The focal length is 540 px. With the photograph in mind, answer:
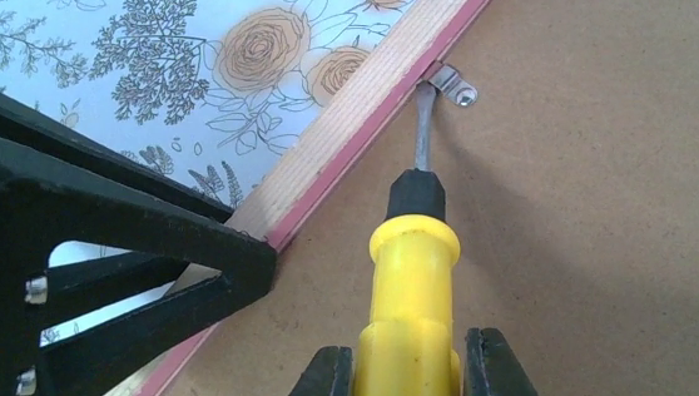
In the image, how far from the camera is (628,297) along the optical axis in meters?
0.12

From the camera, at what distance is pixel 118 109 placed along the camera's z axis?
8.91 inches

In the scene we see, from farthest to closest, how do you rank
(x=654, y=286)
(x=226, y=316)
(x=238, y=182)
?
(x=238, y=182), (x=226, y=316), (x=654, y=286)

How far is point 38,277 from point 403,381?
0.233 feet

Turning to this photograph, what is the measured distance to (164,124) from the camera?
0.701ft

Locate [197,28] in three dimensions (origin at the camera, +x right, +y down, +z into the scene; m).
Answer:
(-0.064, -0.072, 0.229)

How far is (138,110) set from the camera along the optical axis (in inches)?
8.75

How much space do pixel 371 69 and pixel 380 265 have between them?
0.08 metres

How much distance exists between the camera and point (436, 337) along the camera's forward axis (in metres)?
0.09

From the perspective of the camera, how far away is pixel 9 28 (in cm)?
27.9

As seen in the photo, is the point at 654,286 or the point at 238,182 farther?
the point at 238,182

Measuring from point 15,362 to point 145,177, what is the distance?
0.06 metres

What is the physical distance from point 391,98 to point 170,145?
0.09 m

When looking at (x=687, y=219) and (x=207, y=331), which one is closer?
(x=687, y=219)

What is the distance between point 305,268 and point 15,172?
0.08m

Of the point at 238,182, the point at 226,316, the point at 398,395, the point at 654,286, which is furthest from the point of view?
the point at 238,182

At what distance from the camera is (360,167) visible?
0.16 metres

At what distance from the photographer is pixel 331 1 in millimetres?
208

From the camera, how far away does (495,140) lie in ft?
0.49

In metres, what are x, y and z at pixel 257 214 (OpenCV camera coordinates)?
(-0.027, 0.005, 0.162)

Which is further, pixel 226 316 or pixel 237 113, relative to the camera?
pixel 237 113

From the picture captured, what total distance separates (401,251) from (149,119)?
0.15m

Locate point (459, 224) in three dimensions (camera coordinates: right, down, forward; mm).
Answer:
(30, 7, 146)
